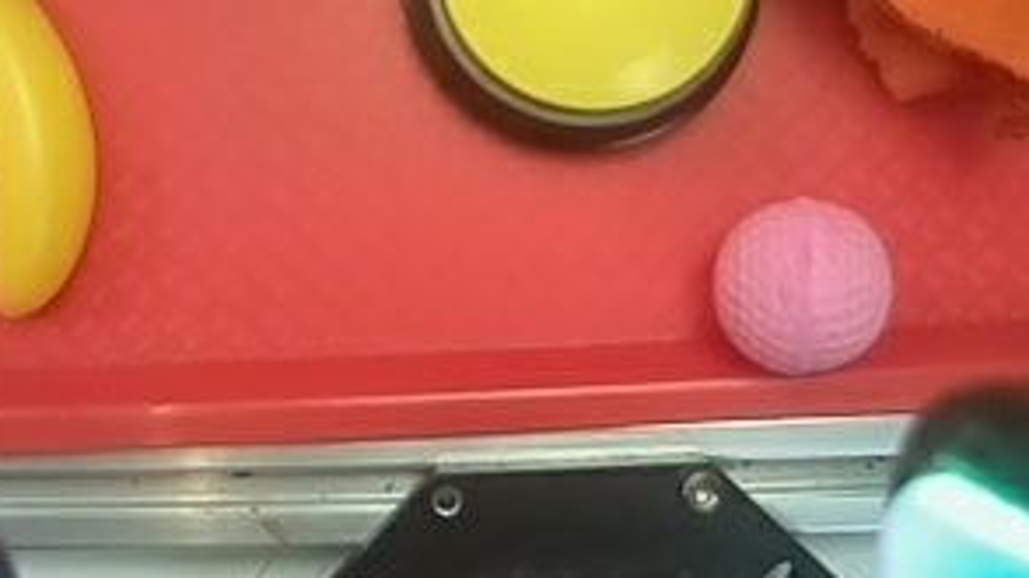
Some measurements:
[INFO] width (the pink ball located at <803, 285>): 41 millimetres.
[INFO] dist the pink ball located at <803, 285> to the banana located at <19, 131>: 183 millimetres.
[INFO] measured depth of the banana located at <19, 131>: 263 millimetres.
